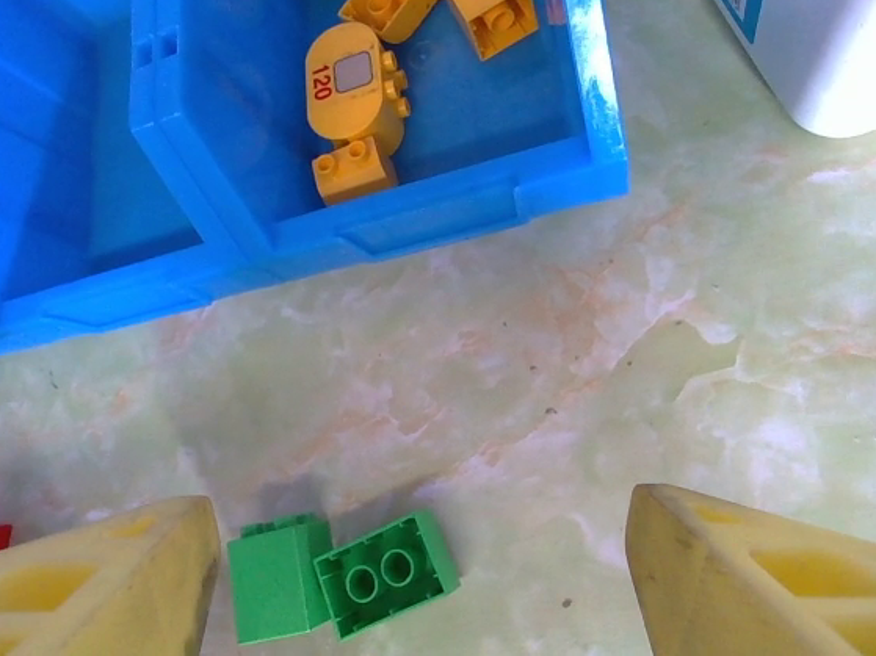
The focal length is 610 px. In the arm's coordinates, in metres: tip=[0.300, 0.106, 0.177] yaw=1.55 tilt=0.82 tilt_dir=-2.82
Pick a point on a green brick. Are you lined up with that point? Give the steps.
Green brick: at (275, 584)
Where the gripper would land if it went straight down: (564, 498)
Offset right in the image ≈ -0.109 m
Offset up in the image ≈ -0.029 m
Image right, in the arm's axes = (cos(yaw), sin(yaw)) = (cos(1.55), sin(1.55)) = (0.021, 1.000)
Image up, in the arm's axes = (-sin(yaw), cos(yaw)) = (-1.000, 0.021)
Move = offset right · image right + offset up · image up = -0.109 · (0.021, 1.000) + (-0.029) · (-1.000, 0.021) = (0.027, -0.110) m
New position = tip + move = (0.300, 0.106) + (0.027, -0.110) = (0.327, -0.004) m
Distance to move = √(0.027² + (-0.110)²) = 0.113 m
Lined up (within 0.02 m)? 0.113 ≥ 0.02, so no
